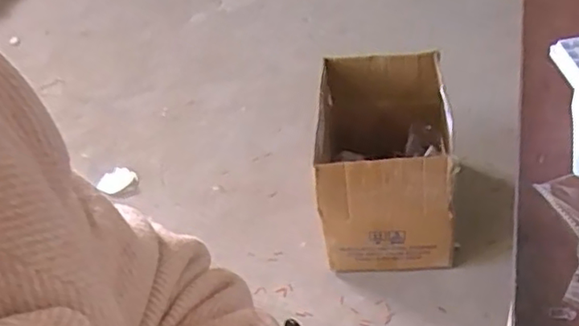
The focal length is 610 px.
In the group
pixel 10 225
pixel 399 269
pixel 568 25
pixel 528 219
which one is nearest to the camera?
pixel 10 225

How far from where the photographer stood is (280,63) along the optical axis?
1951 millimetres

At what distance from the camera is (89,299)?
9.36 inches

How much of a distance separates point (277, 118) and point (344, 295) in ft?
2.137

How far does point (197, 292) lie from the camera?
359mm

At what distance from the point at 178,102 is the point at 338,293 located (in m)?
0.868

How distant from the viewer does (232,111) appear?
183.2 cm

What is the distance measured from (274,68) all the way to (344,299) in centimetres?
87.1

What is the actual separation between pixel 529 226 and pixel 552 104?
6.05 inches

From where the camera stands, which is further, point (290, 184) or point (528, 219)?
point (290, 184)

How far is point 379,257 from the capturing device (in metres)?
1.269

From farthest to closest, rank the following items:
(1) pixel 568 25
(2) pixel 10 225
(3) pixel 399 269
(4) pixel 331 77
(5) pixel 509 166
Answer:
(5) pixel 509 166, (4) pixel 331 77, (3) pixel 399 269, (1) pixel 568 25, (2) pixel 10 225

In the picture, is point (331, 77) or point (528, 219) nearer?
point (528, 219)

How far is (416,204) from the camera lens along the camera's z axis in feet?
3.787

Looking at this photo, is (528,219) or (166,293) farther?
(528,219)

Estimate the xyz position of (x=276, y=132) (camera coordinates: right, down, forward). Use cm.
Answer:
(-2.9, -8.2, 174.4)

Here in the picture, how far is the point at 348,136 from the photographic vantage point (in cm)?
162.4

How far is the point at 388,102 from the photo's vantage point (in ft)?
4.980

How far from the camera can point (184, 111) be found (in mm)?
1871

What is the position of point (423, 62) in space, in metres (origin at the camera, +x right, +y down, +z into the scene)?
(0.308, -0.227, 1.379)

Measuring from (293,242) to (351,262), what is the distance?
183 millimetres

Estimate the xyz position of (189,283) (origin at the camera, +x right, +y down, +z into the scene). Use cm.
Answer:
(-5.7, 7.1, 36.1)

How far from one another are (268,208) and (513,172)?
706 millimetres
